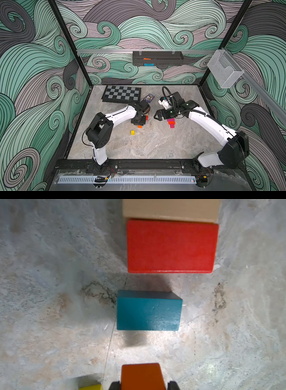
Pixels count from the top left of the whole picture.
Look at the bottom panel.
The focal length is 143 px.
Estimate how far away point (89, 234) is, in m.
0.110
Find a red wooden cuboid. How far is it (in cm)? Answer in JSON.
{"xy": [170, 246], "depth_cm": 9.2}
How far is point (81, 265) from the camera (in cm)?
11.6
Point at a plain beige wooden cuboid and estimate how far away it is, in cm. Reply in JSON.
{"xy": [170, 199], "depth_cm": 8.4}
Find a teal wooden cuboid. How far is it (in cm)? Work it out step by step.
Position in the image: (148, 310)
Endpoints: (117, 309), (181, 311)
Size in the image = sqrt((181 - 117)^2 + (311 - 309)^2) = 64 px
Physical size ≈ 4.9 cm
Distance = focal length * physical size / size in the image = 143 * 4.9 / 64 = 10.9 cm
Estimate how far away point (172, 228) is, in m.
0.089
